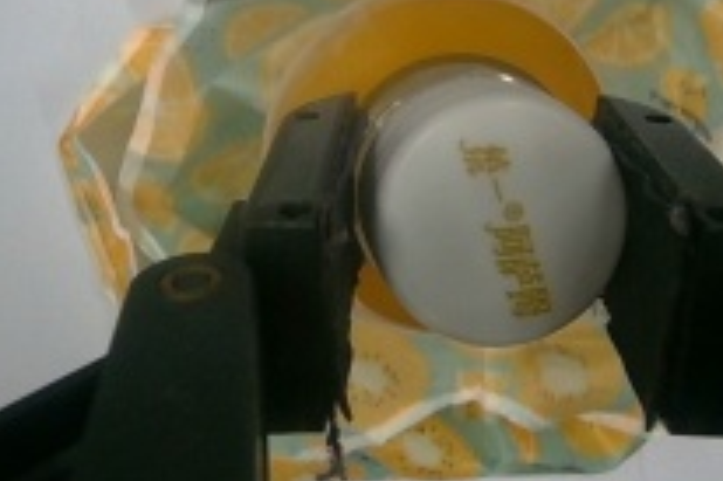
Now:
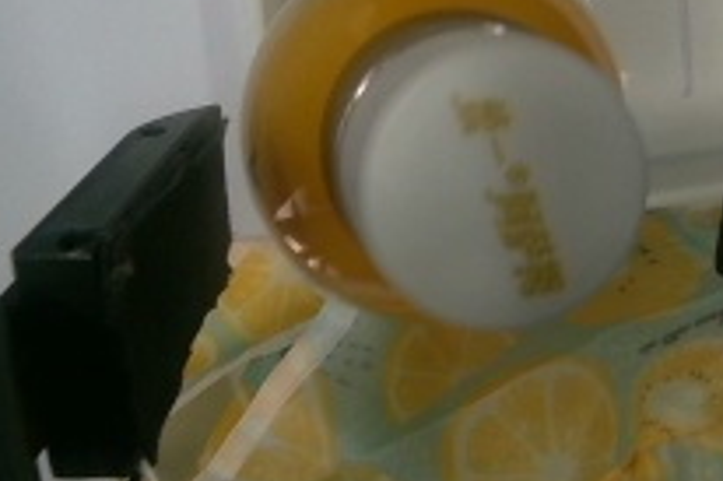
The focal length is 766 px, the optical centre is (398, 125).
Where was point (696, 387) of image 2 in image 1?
hidden
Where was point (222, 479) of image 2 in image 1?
[139, 153]
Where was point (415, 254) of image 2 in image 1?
moved
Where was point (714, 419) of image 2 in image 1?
hidden
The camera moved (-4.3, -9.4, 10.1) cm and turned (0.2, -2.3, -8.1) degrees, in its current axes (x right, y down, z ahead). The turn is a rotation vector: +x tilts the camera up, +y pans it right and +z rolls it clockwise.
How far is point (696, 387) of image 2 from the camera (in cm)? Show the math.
In image 1: hidden, so can't triangulate
Estimated depth ≈ 20.1 cm
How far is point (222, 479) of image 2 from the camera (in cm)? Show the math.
In image 1: (139, 153)
Lens distortion: small
Without the rotation = (139, 153) rotated by (-0.2, 2.3, 8.1) degrees = (171, 121)
Disparity in y = 121 − 479 = -358 px
Pixels from centre = 121 − 125 = -4 px
Depth = (focal length × move down − pixels from centre × move ahead) ÷ disparity = (766 × (-9.4) − (-4) × 10.1) ÷ (-358) = (-7200.4 − (-40.4)) ÷ (-358) = -7160 ÷ (-358) = 20.0 cm
